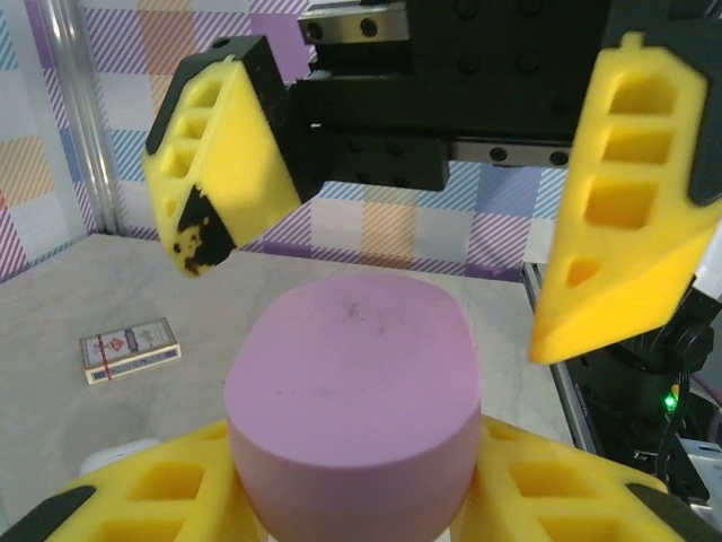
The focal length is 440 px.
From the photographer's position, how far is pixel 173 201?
4.78 inches

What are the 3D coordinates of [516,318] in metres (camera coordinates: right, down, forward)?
(0.205, 0.059, 0.560)

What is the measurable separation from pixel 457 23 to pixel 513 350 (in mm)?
441

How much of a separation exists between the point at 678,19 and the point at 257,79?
10.7cm

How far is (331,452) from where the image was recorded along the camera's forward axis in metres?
0.05

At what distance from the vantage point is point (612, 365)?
0.39m

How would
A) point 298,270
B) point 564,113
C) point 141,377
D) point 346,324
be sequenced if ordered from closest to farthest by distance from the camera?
point 346,324
point 564,113
point 141,377
point 298,270

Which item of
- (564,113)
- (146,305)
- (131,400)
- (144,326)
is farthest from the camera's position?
(146,305)

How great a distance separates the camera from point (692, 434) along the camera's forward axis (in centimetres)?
41.1

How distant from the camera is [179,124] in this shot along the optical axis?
13.1 cm

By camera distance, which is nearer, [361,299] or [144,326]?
[361,299]

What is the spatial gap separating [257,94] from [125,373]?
39.7 cm

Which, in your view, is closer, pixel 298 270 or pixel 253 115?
pixel 253 115

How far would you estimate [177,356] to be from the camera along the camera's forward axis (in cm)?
47.0

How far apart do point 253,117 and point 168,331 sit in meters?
0.40

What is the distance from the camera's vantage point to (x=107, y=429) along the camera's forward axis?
0.38 meters

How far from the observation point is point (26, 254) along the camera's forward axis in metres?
0.66

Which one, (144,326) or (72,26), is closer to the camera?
(144,326)

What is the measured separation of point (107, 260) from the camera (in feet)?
2.19

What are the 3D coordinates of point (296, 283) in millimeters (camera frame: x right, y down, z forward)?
(-82, 16, 623)

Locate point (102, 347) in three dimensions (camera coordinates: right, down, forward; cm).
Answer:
(-26.0, 7.7, 45.3)

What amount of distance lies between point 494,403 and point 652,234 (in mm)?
385

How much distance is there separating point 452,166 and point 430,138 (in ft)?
1.79
